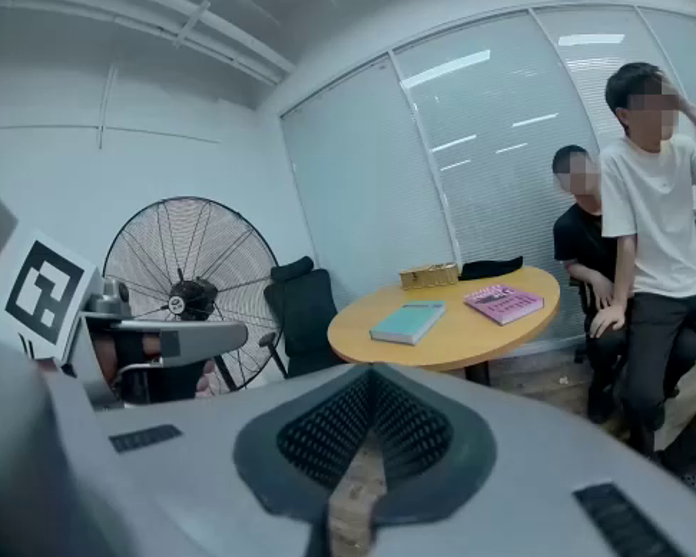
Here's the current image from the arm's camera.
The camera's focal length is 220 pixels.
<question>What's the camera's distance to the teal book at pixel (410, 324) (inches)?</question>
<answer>Close to 25.0in.</answer>
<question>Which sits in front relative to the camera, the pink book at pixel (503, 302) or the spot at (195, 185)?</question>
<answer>The pink book at pixel (503, 302) is closer to the camera.</answer>
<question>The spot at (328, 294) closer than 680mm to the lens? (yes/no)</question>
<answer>No</answer>
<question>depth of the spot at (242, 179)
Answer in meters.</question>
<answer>About 1.447m.</answer>
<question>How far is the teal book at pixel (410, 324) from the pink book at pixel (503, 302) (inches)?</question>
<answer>Looks like 11.4in.</answer>
